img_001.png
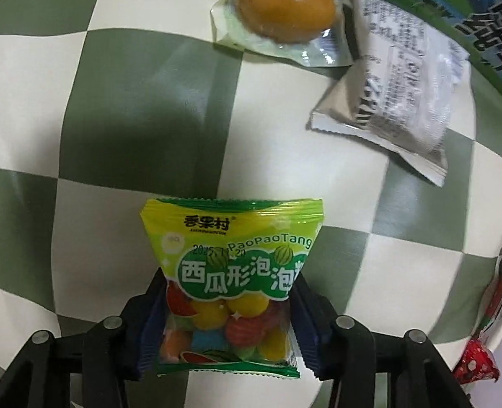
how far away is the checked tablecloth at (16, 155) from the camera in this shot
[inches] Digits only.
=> 3.5
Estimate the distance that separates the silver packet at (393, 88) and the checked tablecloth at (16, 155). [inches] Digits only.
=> 7.6
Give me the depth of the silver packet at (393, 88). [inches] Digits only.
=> 3.8
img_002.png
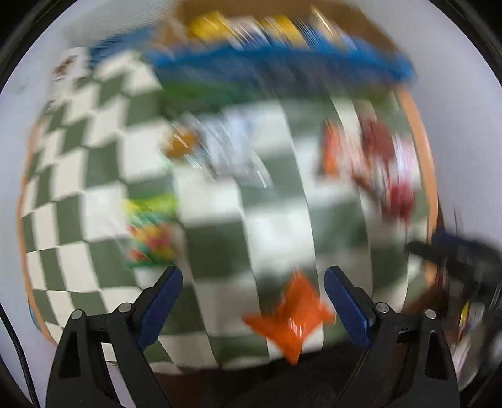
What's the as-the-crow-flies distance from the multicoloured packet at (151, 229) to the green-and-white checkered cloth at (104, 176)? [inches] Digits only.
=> 4.3
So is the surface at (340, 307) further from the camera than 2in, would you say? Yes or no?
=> Yes.
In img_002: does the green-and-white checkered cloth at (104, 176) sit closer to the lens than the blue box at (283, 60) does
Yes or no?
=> No.
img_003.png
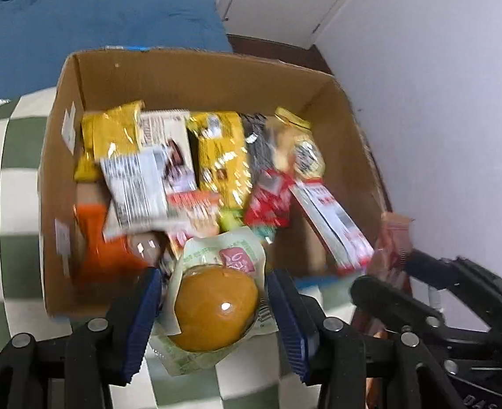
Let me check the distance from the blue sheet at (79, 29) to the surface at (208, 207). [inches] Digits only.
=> 39.7
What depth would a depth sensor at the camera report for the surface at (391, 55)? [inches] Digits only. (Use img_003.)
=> 60.2
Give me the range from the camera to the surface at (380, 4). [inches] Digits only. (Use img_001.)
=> 3.5
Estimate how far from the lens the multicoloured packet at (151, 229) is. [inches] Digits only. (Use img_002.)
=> 8.3
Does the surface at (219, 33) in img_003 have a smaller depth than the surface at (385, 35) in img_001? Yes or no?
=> No.
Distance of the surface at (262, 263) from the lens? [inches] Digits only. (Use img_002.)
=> 8.6
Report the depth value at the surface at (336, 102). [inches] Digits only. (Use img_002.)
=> 9.1
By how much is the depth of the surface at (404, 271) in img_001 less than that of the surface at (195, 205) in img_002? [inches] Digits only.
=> 2.9
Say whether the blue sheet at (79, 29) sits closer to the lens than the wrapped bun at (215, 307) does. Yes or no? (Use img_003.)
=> No.
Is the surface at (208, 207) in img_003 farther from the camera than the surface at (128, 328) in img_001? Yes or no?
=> Yes.
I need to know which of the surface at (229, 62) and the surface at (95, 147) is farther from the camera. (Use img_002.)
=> surface at (95, 147)
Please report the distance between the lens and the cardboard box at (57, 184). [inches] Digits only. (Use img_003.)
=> 7.5
